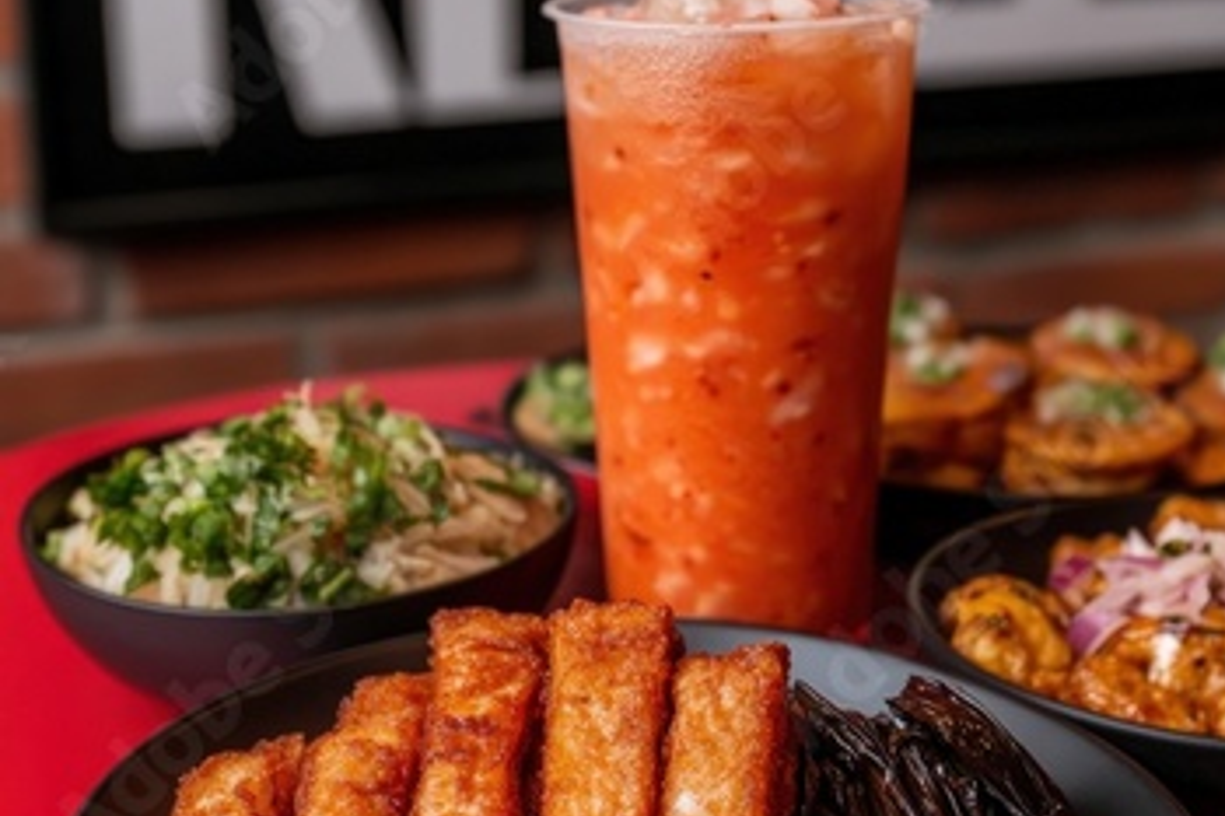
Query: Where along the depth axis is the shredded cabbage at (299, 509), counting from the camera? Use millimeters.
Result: It's about 937 mm away.
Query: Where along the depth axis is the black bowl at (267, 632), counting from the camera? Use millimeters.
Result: It's about 883 mm away.
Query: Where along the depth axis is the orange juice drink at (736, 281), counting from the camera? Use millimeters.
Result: It's about 919 mm away.
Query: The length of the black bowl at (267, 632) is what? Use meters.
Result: Maybe 0.135 m.
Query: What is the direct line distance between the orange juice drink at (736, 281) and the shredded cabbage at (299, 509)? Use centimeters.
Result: Estimated: 13.7 cm.
